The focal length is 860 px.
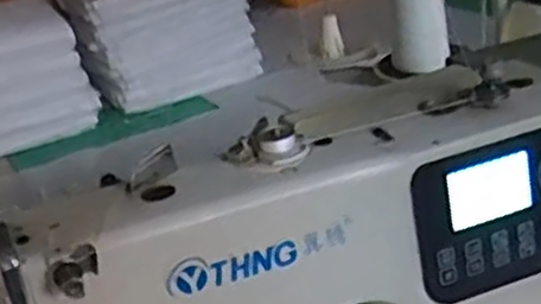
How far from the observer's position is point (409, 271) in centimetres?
57.7

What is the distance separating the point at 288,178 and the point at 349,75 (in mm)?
600

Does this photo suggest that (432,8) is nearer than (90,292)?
No

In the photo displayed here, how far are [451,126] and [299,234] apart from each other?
0.423 feet

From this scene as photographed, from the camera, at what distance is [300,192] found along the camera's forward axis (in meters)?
0.542

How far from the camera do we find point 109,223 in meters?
0.517

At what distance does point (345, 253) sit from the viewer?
0.557 meters

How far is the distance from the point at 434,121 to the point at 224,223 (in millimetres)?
167

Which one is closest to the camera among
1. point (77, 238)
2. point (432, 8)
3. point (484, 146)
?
point (77, 238)

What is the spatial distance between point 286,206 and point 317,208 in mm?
20

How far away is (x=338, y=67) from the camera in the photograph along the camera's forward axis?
1.112m

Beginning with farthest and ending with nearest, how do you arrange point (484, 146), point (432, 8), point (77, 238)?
point (432, 8)
point (484, 146)
point (77, 238)

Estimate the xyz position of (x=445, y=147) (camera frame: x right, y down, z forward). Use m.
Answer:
(0.114, -0.003, 0.561)

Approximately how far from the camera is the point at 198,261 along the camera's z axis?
0.528 metres

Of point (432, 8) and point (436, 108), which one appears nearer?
point (436, 108)

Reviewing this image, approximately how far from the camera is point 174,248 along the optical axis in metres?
0.520

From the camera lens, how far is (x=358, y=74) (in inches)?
44.99

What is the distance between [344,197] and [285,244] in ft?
0.157

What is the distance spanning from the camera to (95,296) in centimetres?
50.5

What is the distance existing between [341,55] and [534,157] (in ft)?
1.893

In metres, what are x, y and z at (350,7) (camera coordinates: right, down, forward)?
(0.174, -0.312, 1.896)

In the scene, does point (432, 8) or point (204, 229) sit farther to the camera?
point (432, 8)

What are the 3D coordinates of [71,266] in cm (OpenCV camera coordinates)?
(-11.2, 6.5, 49.0)
